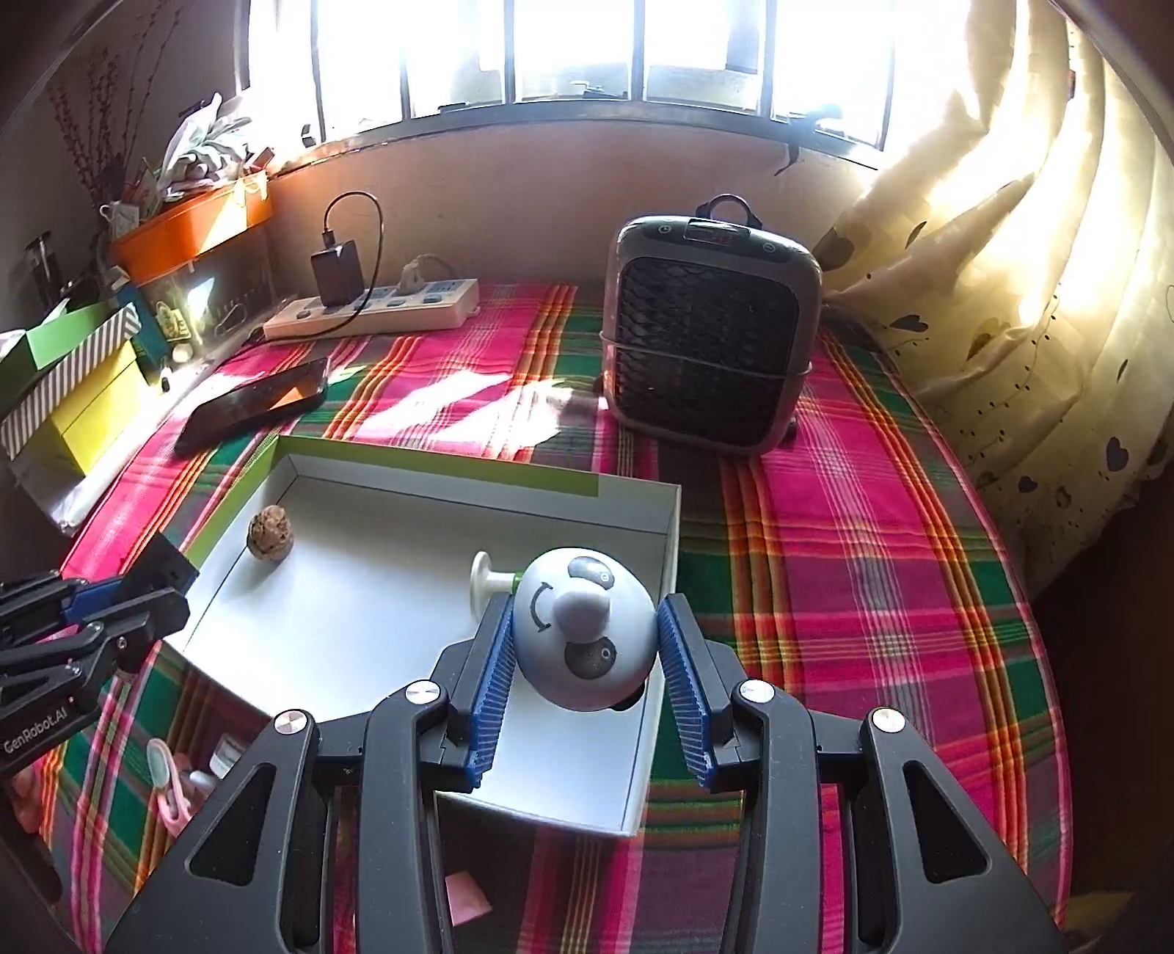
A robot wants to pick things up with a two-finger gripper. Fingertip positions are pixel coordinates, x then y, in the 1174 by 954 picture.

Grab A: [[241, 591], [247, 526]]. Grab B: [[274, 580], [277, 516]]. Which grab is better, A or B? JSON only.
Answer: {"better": "B", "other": "slips"}

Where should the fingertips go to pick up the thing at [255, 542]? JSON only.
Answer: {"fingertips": [[252, 582], [304, 509]]}

